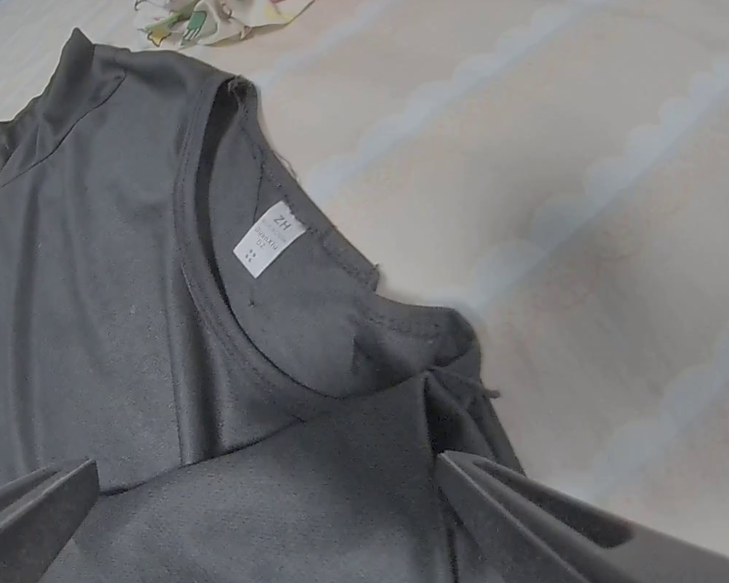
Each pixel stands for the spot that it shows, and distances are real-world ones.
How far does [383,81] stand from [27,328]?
0.26m

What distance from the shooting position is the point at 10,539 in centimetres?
4.1

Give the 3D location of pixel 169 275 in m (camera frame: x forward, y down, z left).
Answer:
(0.154, -0.007, 0.087)

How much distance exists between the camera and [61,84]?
0.21 metres

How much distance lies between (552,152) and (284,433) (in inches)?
5.94

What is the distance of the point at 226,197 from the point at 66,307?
0.391ft

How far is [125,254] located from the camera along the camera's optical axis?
0.562 ft

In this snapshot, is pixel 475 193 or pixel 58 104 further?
pixel 58 104

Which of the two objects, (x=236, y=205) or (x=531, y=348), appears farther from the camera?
(x=236, y=205)

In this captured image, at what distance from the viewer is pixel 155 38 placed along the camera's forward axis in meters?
0.22

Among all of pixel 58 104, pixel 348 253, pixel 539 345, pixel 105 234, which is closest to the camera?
pixel 539 345

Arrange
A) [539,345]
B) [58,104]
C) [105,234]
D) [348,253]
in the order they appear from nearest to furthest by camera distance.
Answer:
[539,345]
[348,253]
[105,234]
[58,104]

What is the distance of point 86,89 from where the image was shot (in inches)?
8.64

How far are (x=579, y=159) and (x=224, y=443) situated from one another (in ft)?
0.60

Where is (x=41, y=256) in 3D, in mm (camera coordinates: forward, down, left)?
(187, -22, 210)

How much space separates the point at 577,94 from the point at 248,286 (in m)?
0.17

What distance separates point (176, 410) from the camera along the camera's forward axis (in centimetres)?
14.5

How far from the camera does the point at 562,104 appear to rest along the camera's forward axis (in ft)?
0.50

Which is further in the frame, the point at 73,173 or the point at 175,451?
the point at 73,173

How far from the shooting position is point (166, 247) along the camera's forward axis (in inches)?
6.29

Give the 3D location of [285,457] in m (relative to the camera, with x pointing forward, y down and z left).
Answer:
(0.117, 0.055, 0.024)

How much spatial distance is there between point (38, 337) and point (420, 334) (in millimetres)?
218

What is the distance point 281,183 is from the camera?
0.548ft
